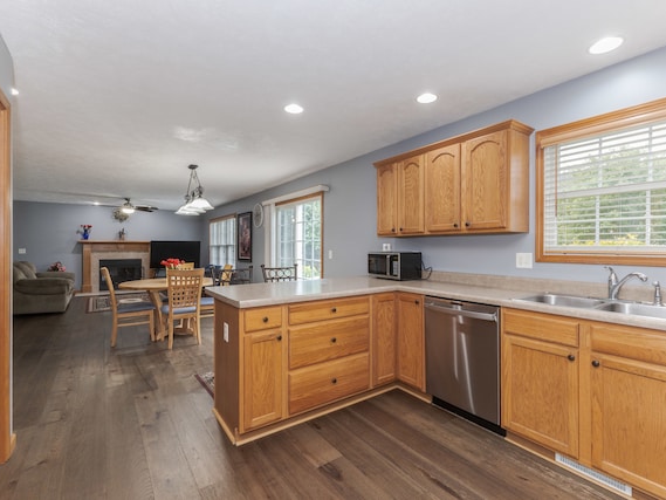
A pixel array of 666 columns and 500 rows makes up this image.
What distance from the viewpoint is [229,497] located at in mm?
1720

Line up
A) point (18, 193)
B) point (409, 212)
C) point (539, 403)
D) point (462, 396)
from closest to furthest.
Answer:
point (539, 403) → point (462, 396) → point (409, 212) → point (18, 193)

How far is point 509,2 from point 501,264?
1.82 meters

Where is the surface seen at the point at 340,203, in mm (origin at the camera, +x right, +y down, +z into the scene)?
(102, -622, 4590)

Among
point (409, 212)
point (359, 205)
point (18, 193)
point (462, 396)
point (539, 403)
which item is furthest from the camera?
point (18, 193)

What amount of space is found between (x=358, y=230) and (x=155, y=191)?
15.3ft

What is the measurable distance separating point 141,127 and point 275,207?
10.1 ft

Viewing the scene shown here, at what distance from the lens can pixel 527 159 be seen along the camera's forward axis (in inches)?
100

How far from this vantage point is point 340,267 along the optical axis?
15.2ft

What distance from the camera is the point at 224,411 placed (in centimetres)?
239

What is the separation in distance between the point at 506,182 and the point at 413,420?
182cm

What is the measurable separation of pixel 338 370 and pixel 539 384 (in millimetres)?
1318

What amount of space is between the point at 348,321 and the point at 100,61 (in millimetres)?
2338

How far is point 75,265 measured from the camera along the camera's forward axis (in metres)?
9.02

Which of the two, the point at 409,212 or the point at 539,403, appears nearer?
the point at 539,403

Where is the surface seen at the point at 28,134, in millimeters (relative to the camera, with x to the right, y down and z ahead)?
(-3000, -1145, 3540)

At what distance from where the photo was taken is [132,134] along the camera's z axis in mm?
3508

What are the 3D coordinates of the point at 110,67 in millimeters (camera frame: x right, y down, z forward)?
(-1399, -1152, 2239)

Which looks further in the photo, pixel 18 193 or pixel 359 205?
pixel 18 193

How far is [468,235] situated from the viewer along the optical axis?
3.02 meters

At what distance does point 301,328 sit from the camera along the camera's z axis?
2393 mm

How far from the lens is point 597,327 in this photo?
67.5 inches

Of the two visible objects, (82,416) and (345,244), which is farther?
(345,244)
